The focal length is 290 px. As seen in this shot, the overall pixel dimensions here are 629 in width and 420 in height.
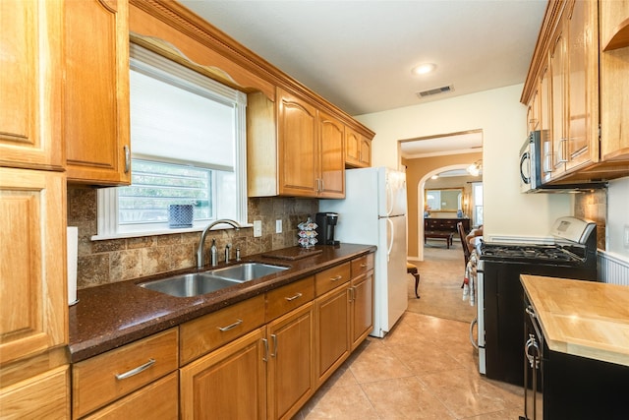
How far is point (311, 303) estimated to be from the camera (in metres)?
1.82

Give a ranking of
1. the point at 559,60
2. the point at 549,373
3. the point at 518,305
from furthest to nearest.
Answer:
1. the point at 518,305
2. the point at 559,60
3. the point at 549,373

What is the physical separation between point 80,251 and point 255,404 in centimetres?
109

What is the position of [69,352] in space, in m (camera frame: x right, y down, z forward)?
(-0.66, 0.38, 0.77)

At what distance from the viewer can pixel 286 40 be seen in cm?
207

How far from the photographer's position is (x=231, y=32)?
1.99m

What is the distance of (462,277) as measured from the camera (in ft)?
17.0

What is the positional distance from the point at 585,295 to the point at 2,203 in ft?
6.44

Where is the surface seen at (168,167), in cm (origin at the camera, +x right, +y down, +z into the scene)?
(-94, -27, 185)

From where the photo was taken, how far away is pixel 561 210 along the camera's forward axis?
8.82 ft

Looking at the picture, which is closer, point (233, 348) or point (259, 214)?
point (233, 348)

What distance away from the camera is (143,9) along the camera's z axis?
132 centimetres

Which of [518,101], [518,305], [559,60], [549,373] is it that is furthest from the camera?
[518,101]

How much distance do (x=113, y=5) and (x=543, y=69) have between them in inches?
97.7

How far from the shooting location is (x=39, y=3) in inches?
28.2

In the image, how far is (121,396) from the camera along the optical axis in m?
0.88

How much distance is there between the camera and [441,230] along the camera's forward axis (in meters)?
9.66

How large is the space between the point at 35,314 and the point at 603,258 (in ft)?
9.23

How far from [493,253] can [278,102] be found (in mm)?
1987

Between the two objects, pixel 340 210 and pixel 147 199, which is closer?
pixel 147 199

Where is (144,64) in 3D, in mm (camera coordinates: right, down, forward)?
(-956, -820, 1617)

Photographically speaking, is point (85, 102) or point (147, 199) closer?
point (85, 102)

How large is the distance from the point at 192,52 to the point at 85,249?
113cm
